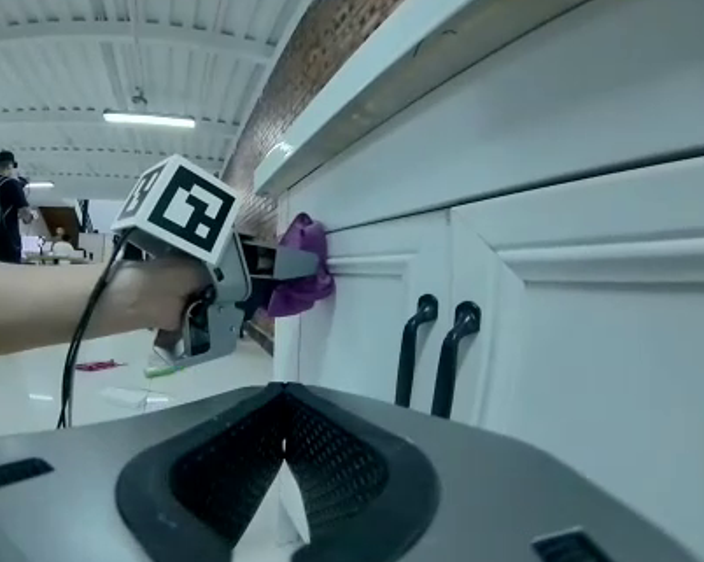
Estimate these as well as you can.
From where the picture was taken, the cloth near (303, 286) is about 27.7 cm away.
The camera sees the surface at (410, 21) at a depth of 13.4 cm.
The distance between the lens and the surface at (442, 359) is 16.0 cm.
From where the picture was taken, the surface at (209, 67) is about 205.6 cm away.
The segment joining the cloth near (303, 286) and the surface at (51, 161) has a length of 613.8 cm.
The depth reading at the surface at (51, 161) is 256.0 cm.
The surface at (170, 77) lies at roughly 204.1 cm from the camera.
